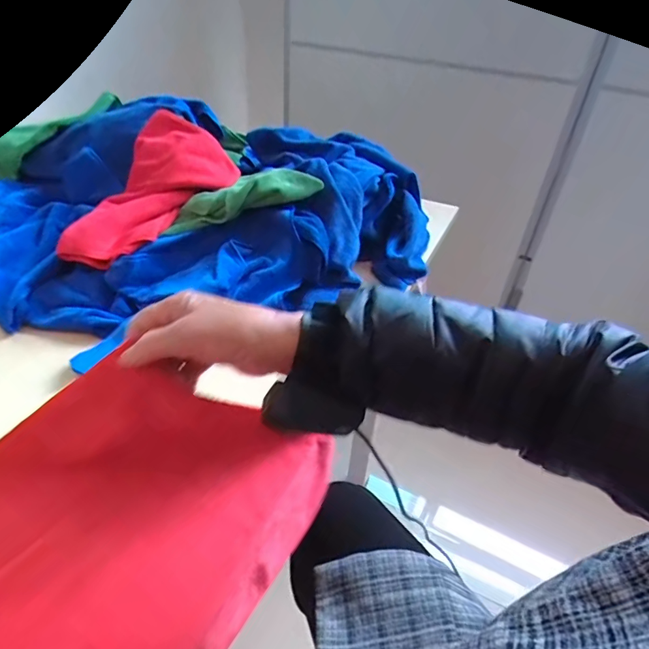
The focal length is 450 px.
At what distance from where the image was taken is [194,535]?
15.81 inches

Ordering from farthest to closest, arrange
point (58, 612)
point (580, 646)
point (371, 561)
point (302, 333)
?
1. point (371, 561)
2. point (58, 612)
3. point (302, 333)
4. point (580, 646)

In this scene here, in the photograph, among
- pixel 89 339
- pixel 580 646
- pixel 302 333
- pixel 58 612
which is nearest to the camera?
pixel 580 646

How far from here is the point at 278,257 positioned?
66.2 cm

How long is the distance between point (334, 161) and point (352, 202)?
0.498ft

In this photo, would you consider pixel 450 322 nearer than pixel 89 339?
Yes

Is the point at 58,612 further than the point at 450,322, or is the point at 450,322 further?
the point at 58,612

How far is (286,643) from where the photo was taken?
3.103 ft

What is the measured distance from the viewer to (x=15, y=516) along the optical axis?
38.5 centimetres

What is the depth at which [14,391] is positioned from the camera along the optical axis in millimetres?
723

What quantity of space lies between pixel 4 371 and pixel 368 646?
656mm

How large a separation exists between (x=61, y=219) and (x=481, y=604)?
0.807 meters

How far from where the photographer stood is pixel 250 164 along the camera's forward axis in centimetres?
93.7

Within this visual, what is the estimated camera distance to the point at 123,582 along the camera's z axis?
37.4cm

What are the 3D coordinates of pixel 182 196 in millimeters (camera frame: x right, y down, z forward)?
(-221, -200, 703)

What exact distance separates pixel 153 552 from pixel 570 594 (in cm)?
33.1

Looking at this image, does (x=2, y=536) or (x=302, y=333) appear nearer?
(x=302, y=333)

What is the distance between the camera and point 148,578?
0.380 m

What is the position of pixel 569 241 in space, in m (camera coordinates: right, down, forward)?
(0.151, -0.051, 0.278)

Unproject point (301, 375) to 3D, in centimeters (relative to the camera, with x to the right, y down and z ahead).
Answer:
(-1.6, 3.6, 31.6)

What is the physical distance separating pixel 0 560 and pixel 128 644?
0.125 metres

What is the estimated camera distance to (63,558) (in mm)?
373

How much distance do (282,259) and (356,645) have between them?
47.6cm
